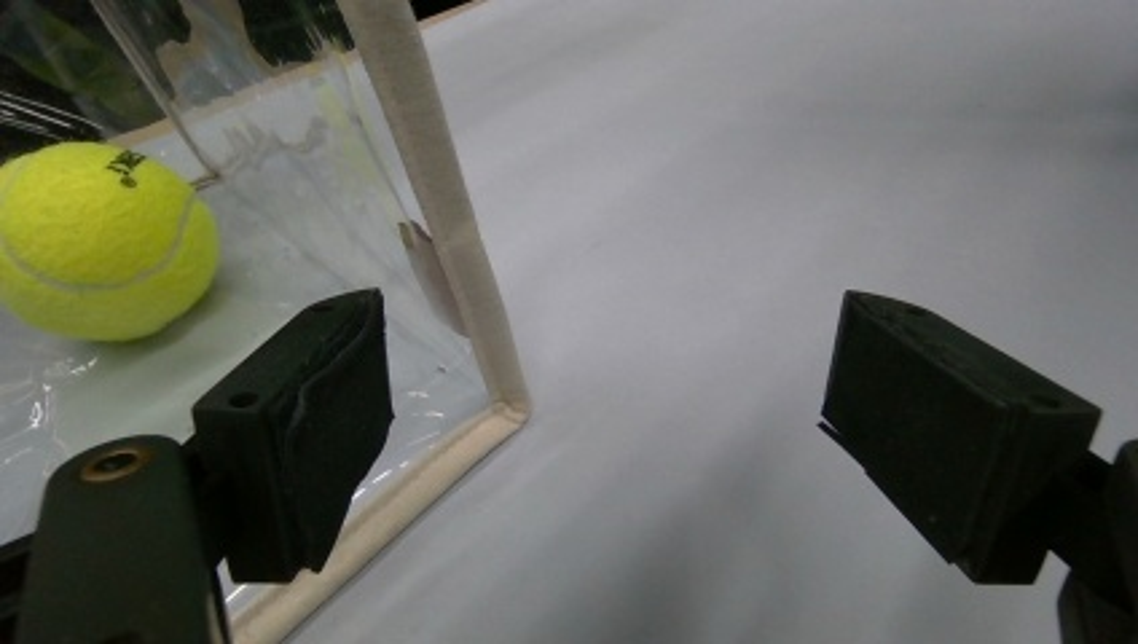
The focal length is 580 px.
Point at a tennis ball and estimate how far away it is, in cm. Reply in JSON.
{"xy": [108, 232], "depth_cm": 17.8}
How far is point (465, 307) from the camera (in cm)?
14.6
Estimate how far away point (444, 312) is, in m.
0.156
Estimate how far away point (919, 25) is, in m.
0.371
